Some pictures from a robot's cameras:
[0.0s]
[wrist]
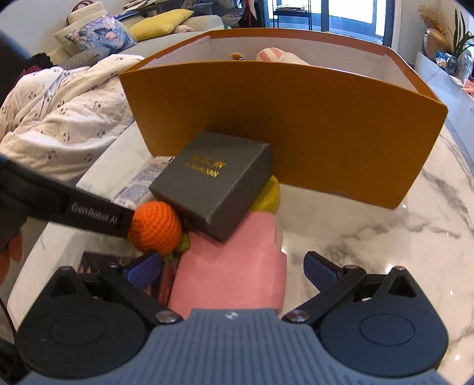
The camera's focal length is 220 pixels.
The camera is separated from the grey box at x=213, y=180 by 0.149 metres.
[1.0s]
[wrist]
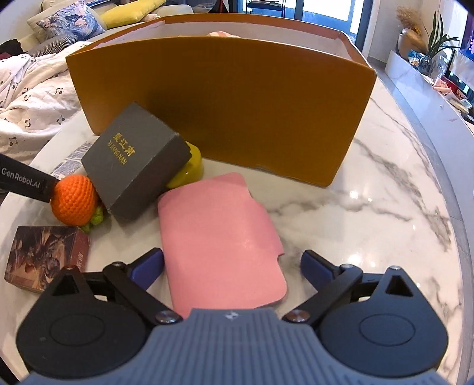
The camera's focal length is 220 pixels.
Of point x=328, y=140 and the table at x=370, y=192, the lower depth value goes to point x=328, y=140.
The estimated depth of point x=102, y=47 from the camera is 0.130 metres.
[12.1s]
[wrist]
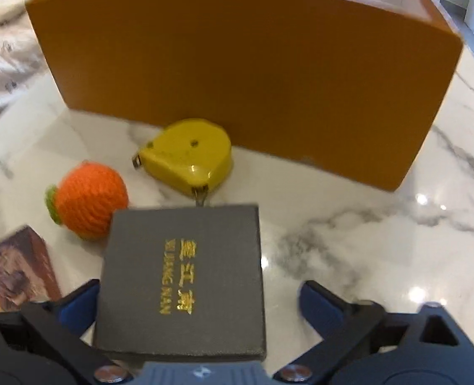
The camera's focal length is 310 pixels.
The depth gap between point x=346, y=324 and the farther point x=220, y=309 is 0.027 metres.
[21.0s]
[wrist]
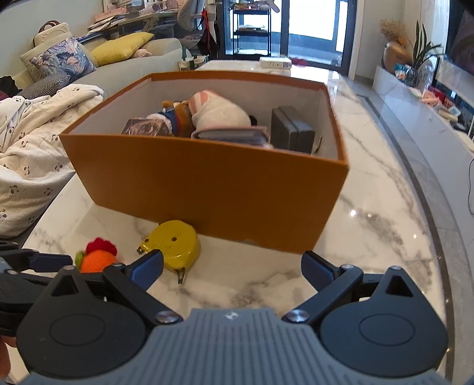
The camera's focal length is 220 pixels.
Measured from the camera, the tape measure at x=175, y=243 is 0.200 metres away.
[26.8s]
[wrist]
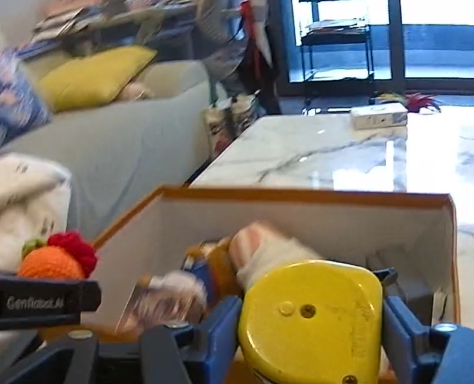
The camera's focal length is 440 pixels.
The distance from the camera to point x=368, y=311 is 0.107 metres.
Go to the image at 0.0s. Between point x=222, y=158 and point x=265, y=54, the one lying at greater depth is point x=265, y=54.
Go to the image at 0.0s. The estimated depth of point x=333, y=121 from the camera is 0.142 metres.
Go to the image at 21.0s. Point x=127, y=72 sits 0.910 metres from the camera.
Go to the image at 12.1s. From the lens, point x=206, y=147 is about 0.194 metres away.
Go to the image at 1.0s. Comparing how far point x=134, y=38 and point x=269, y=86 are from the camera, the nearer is point x=269, y=86.
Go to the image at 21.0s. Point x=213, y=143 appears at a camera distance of 0.152 metres.
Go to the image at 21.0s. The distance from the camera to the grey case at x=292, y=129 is 0.245 metres.
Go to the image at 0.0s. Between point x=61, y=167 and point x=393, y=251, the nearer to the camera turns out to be point x=393, y=251.
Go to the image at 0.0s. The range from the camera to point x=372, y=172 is 0.162 metres.
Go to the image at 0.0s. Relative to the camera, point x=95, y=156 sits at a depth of 0.540 metres.
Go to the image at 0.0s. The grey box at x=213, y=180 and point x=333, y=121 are 0.096 metres apart.
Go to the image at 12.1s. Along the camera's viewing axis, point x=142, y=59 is 0.191 metres out.
